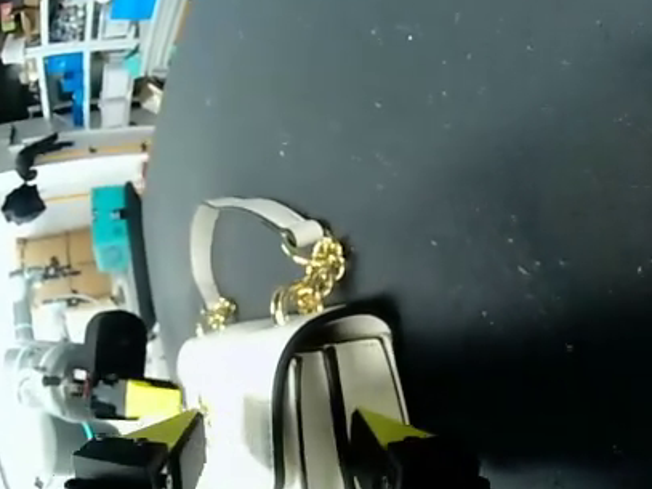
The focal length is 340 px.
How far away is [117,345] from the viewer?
0.928 feet

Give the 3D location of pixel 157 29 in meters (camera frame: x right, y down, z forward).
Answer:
(-0.424, -0.608, 0.711)

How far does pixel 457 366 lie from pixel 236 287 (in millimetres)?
185

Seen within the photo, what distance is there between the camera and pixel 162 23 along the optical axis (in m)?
0.699

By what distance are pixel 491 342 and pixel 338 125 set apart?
10.2cm

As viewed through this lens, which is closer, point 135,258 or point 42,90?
point 135,258

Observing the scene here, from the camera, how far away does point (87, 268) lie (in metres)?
2.640

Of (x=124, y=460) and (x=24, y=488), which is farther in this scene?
(x=24, y=488)

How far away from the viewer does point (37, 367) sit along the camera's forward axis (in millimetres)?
274

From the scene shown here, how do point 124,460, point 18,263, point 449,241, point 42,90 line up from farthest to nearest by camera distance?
1. point 18,263
2. point 42,90
3. point 449,241
4. point 124,460

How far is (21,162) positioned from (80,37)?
139.5cm

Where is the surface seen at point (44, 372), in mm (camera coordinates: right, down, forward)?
(-314, 137, 263)

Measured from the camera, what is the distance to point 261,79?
0.191 m

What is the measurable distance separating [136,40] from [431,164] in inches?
118.95

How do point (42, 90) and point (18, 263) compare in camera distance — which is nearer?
point (42, 90)

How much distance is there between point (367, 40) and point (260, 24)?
109mm

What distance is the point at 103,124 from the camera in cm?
286.1

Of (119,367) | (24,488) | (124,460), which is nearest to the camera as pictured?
(124,460)

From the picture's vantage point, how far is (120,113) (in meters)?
2.847

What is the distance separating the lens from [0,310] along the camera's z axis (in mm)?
2043

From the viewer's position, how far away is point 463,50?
87 millimetres

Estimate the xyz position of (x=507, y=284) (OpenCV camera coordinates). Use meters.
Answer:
(0.051, 0.010, 0.086)

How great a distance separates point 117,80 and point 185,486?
3.418m
